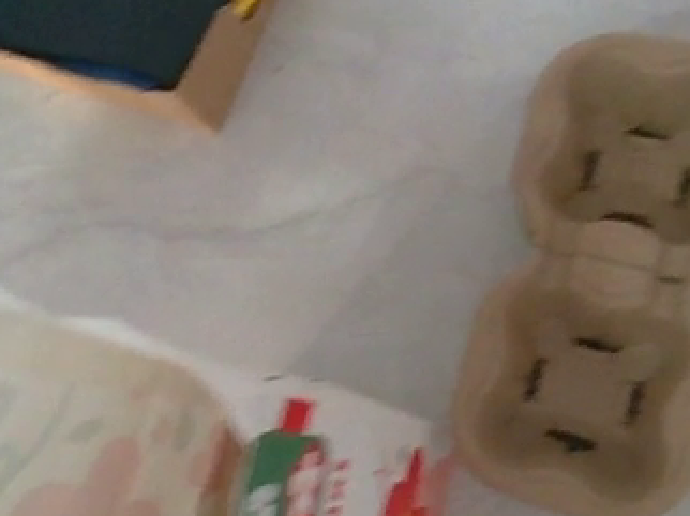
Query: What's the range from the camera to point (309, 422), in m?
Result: About 0.234 metres from the camera.
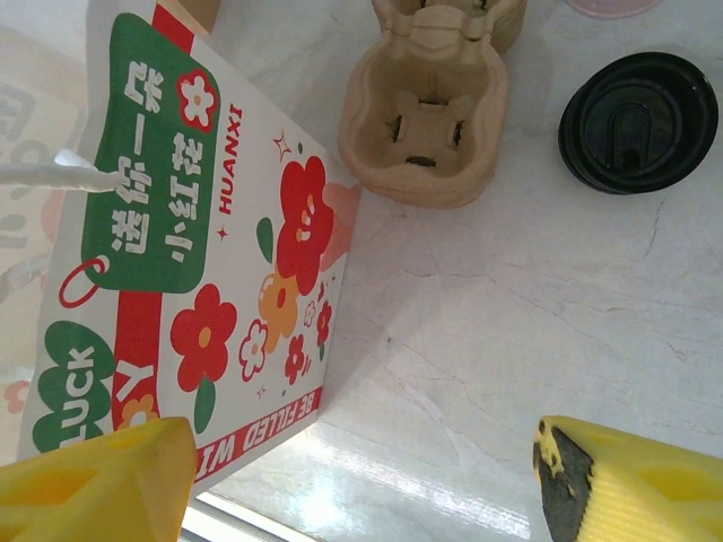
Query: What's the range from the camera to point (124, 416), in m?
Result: About 0.157 metres from the camera.
